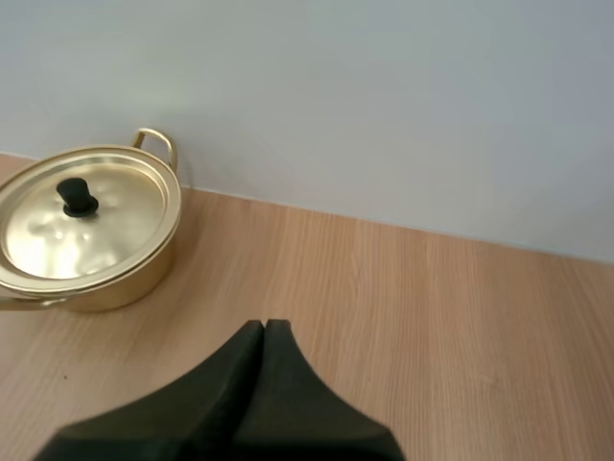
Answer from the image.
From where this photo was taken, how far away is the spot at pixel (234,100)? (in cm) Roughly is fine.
I'd estimate 35 centimetres.

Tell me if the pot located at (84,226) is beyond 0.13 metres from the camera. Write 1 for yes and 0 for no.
1

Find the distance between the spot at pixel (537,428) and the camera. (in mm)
About 310 millimetres.

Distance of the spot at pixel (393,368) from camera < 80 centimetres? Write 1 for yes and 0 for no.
1

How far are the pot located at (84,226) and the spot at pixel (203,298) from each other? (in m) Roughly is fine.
I get 0.12 metres.

